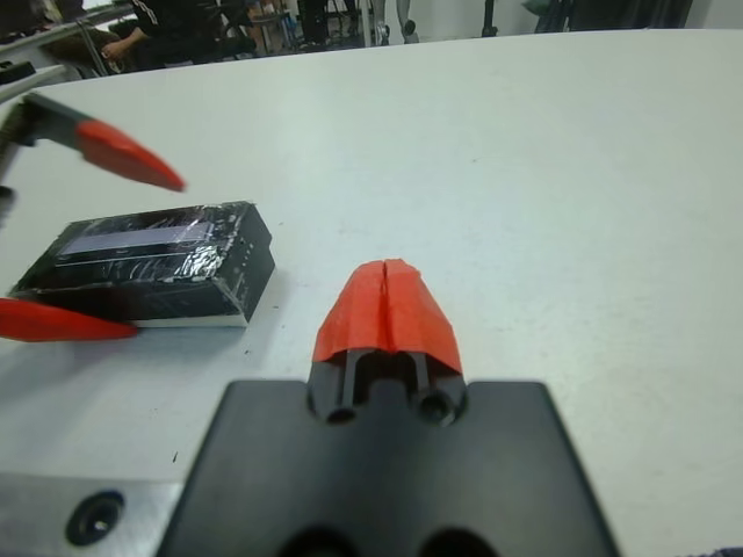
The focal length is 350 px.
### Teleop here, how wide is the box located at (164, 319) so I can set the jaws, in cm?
5.4 cm, roughly.

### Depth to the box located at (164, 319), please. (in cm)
Roughly 14.9 cm from the viewpoint.

